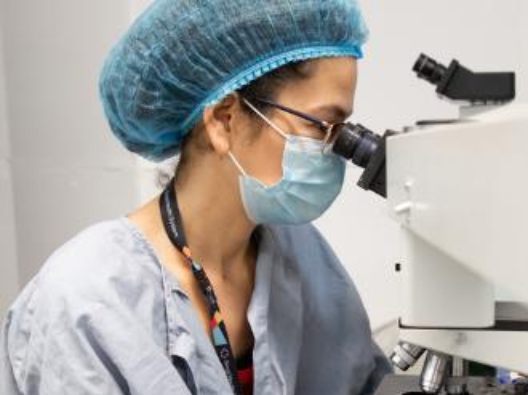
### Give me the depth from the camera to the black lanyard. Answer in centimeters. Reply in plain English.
From where the picture was taken, the black lanyard is about 108 centimeters away.

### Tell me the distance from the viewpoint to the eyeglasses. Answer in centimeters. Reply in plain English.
In this image, the depth of the eyeglasses is roughly 107 centimeters.

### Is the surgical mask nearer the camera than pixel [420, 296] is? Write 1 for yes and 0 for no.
0

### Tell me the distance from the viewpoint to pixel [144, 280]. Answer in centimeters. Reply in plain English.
Pixel [144, 280] sits 100 centimeters from the camera.

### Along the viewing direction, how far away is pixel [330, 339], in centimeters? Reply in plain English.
Pixel [330, 339] appears at a camera distance of 121 centimeters.

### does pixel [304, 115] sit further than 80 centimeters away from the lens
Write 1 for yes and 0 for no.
1

